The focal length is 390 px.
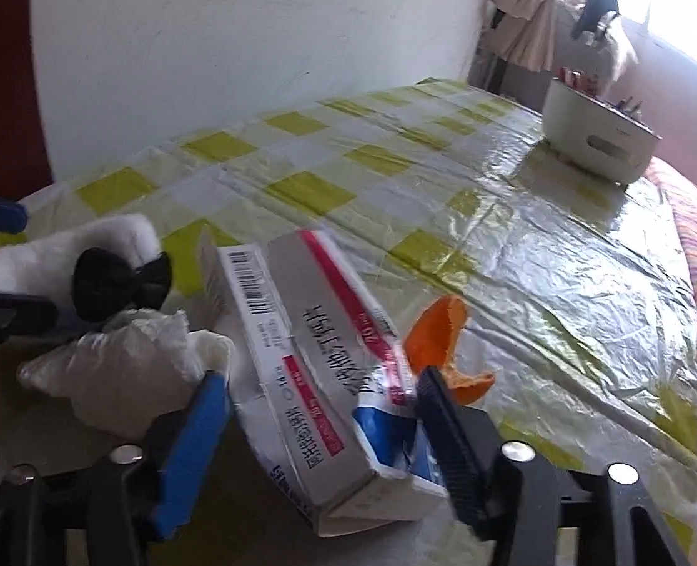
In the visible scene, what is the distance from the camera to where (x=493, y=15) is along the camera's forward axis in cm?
128.6

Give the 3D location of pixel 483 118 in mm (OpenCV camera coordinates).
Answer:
(244, -291, 612)

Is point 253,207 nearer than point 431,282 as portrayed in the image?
No

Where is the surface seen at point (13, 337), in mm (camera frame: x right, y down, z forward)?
(-188, 30, 154)

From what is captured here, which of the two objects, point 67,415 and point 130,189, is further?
point 130,189

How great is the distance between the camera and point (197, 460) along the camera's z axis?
80mm

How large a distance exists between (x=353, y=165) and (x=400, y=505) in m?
0.314

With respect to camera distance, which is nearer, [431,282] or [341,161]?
[431,282]

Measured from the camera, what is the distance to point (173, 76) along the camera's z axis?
47.5cm

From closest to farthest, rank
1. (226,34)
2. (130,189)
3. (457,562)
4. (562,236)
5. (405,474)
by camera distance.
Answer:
(405,474) → (457,562) → (130,189) → (562,236) → (226,34)

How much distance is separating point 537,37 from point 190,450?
1788 mm

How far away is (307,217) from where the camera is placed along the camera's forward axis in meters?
0.286

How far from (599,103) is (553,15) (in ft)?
3.948

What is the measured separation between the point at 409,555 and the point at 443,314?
0.359 ft

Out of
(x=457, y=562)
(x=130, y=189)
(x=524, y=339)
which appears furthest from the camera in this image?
(x=130, y=189)

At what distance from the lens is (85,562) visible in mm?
94

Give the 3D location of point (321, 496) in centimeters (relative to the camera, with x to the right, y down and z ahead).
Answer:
(-0.7, 6.0, 9.6)

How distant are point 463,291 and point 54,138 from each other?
0.515 m

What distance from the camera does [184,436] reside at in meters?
0.078

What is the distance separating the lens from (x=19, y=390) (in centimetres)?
13.7

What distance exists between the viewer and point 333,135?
41.3 centimetres

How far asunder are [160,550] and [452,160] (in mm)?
444

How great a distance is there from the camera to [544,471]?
66mm
